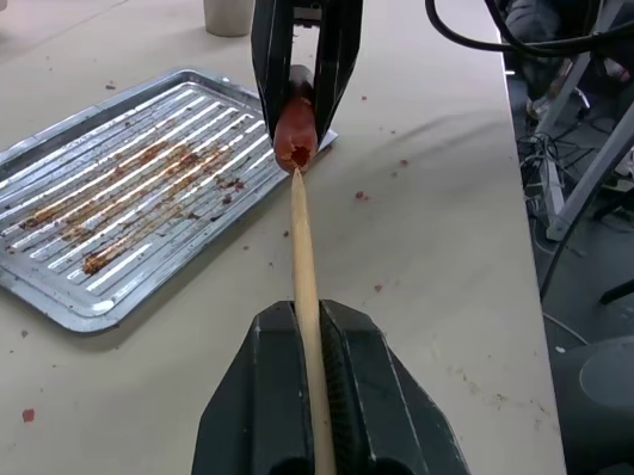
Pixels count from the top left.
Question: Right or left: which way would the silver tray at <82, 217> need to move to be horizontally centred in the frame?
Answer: Right.

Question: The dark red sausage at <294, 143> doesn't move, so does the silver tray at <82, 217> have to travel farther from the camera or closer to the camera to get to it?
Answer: Closer.

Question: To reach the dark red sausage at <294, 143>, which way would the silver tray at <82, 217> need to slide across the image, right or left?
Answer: Right.

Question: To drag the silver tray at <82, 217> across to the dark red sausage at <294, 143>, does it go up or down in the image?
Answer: Up.

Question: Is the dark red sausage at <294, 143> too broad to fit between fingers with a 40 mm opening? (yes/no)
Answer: No.

